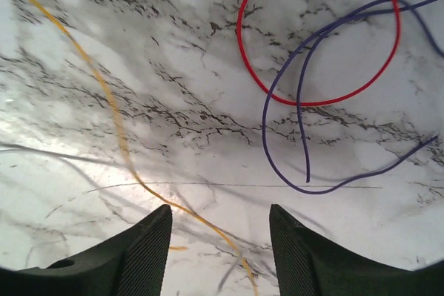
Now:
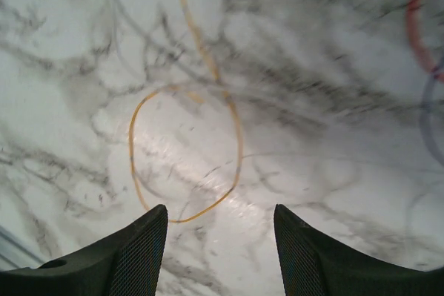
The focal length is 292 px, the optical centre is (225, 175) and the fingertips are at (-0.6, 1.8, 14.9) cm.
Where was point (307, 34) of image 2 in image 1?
[133, 52]
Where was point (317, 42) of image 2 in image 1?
[147, 61]
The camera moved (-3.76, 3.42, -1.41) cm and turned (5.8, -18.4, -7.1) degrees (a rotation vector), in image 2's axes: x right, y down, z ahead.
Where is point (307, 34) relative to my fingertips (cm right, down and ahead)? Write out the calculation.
Match in image 1: (133, 52)
Lens distortion: small
With the camera's turn undone = (133, 52) rotated by (-5.8, 18.4, 7.1) degrees = (244, 86)
Shift in x = 244 - 307 = -63 px
Pixels from centre = 244 - 225 = 19 px
Depth = (focal length * move right - pixels from centre * move ahead) / shift = (292 * (-3.76) - 19 * (-1.41)) / (-63) = (-1097.92 - (-26.79)) / (-63) = -1071.13 / (-63) = 17.0 cm
Right of the camera = (x - centre x) * depth / focal length = (307 - 225) * 17.0 / 292 = 4.8 cm
Down from the camera = (y - centre y) * depth / focal length = (34 - 175) * 17.0 / 292 = -8.2 cm
Offset = (right, down, depth) - fingertips = (4.8, -8.2, 17.0) - (-0.6, 1.8, 14.9) = (5.4, -10.0, 2.1) cm
Between the fingers? no
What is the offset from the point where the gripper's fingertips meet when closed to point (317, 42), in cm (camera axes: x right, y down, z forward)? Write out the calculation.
Match in image 1: (147, 61)
Lens distortion: small
With the camera's turn undone = (147, 61) rotated by (-5.8, 18.4, 7.1) degrees = (255, 94)
Shift in x = 255 - 317 = -62 px
Pixels from centre = 255 - 225 = 30 px
Depth = (focal length * move right - pixels from centre * move ahead) / shift = (292 * (-3.76) - 30 * (-1.41)) / (-62) = (-1097.92 - (-42.3)) / (-62) = -1055.62 / (-62) = 17.0 cm
Right of the camera ~ 5.5 cm
Down from the camera ~ -7.9 cm
Offset = (right, down, depth) - fingertips = (5.5, -7.9, 17.0) - (-0.6, 1.8, 14.9) = (6.1, -9.7, 2.1) cm
Between the fingers? no
